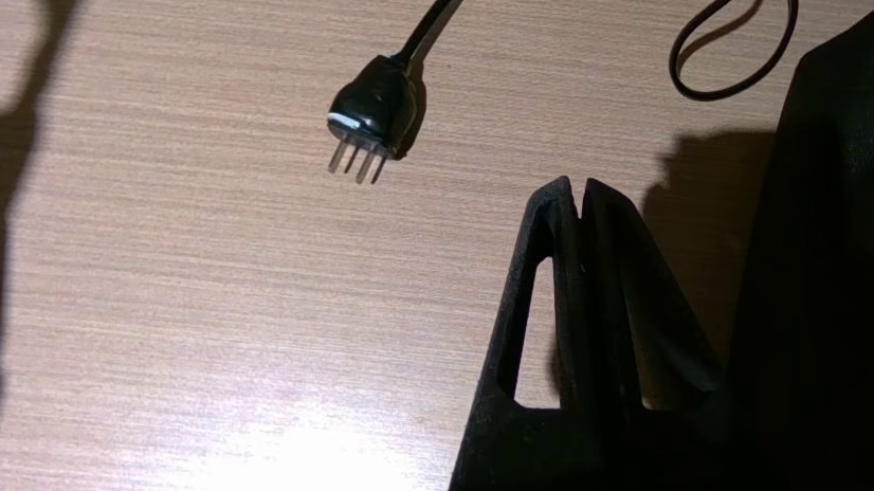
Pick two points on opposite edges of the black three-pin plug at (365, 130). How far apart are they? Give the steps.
Real size: about 5.2 cm
Endpoints: (345, 173), (400, 62)
Apparent size = sqrt((400 - 345)^2 + (173 - 62)^2) = 124 px
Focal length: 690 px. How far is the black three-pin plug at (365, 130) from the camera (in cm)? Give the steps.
Depth = focal length * real size / apparent size = 690 * 5.2 / 124 = 28.9 cm
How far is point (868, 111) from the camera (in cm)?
23.5
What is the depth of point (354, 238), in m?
0.28
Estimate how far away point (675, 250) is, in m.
0.28
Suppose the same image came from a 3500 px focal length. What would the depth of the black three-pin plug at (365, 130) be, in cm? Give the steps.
Depth = focal length * real size / apparent size = 3500 * 5.2 / 124 = 146.8 cm
